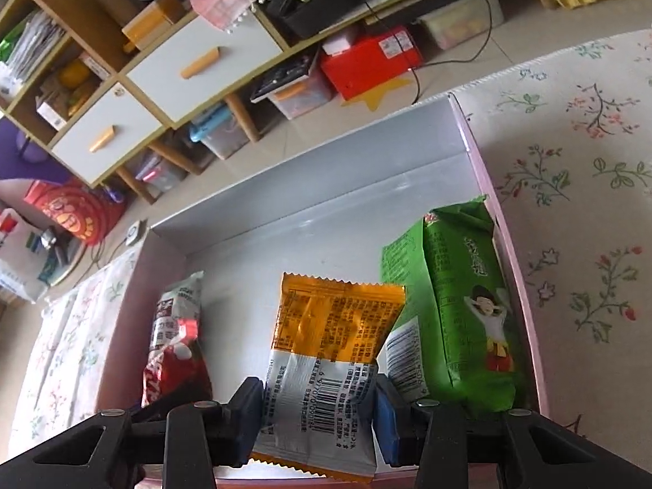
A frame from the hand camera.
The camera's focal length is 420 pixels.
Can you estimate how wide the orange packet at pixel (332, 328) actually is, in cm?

3

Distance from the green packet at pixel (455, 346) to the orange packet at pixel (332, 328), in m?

0.04

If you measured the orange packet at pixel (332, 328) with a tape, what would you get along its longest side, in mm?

61

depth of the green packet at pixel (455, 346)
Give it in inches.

5

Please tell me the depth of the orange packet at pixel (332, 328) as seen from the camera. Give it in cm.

13

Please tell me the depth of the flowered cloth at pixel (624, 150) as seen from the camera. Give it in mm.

185

